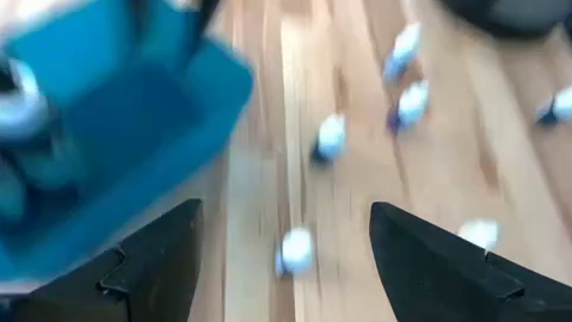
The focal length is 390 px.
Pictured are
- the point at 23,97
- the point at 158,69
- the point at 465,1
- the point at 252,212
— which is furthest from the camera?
the point at 465,1

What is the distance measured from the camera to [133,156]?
0.265 m

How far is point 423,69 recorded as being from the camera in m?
0.368

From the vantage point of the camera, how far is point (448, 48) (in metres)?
0.389

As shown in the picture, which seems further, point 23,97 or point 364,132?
point 364,132

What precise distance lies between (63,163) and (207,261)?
10.5 centimetres

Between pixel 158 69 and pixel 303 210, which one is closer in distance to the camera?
pixel 303 210

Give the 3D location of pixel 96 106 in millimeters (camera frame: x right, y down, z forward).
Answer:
(-141, -40, 276)

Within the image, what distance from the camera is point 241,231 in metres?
0.260

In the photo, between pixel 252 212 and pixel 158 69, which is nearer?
pixel 252 212

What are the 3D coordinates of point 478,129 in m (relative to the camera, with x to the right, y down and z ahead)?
(0.167, -0.028, 0.347)

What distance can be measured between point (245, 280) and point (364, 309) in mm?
79

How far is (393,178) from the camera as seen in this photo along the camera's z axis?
305 millimetres

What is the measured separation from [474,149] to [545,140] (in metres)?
0.075

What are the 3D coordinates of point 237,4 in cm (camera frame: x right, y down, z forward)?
(-4.6, -14.7, 35.7)

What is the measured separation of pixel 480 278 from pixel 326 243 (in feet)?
0.668

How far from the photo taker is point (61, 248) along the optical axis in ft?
0.648

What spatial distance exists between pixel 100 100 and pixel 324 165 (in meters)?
0.175

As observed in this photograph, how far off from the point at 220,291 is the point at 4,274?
0.383 ft

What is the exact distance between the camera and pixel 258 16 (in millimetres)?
357

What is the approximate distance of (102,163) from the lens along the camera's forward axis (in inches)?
10.14

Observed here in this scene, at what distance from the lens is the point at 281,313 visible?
0.792 feet

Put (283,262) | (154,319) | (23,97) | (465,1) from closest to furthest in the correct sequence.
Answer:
1. (154,319)
2. (23,97)
3. (283,262)
4. (465,1)
